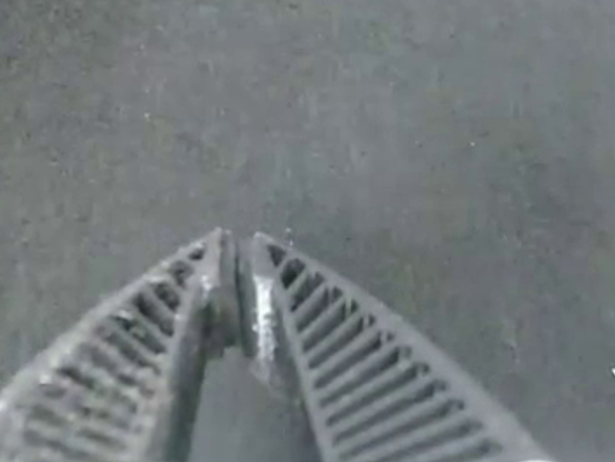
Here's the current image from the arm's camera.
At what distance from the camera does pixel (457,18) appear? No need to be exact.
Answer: 20 cm
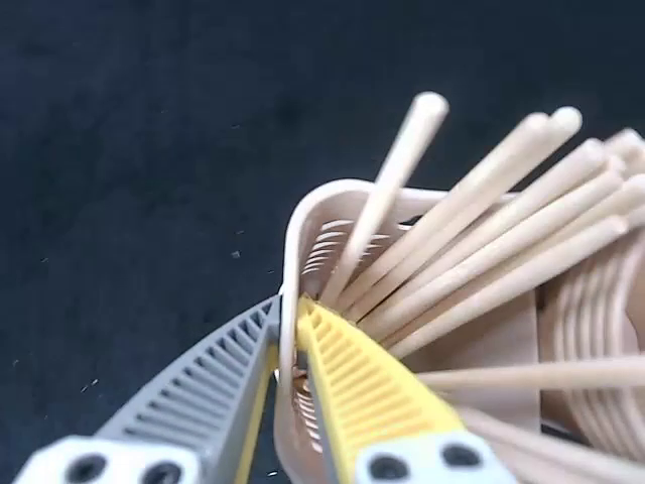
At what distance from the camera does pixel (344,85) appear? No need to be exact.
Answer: 31 cm
